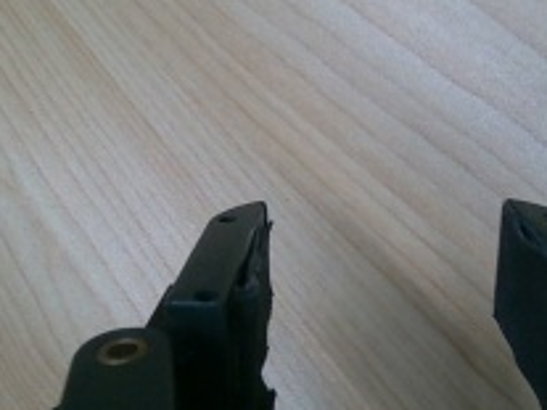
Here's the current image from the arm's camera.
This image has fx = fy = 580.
Distance of the surface at (410, 276) from the lens?
(a) 75mm
(b) 121mm
(b)
Distance of the surface at (490, 43) from the lens?
(a) 130mm
(b) 269mm
(a)
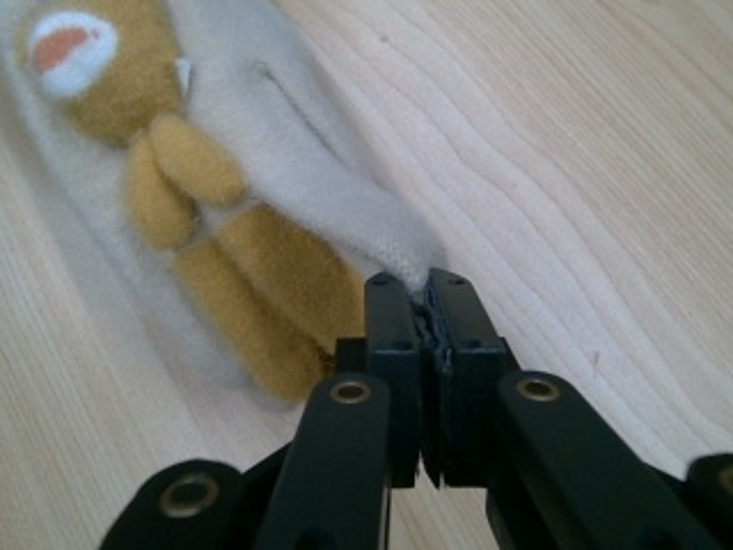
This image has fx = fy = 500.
Distance of the surface at (699, 292) from the lens?
(a) 195mm
(b) 139mm
(a)
Distance of the surface at (525, 191) from the lens?
(a) 122mm
(b) 207mm
(b)
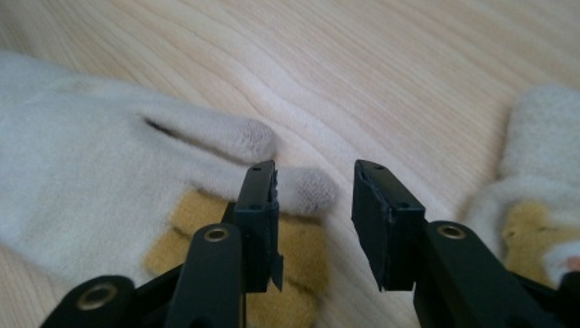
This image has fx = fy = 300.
Distance of the surface at (416, 144) from the lens?
(a) 143mm
(b) 230mm
(a)
Distance of the surface at (330, 94) from the lens?
(a) 157mm
(b) 234mm
(c) 349mm
(a)
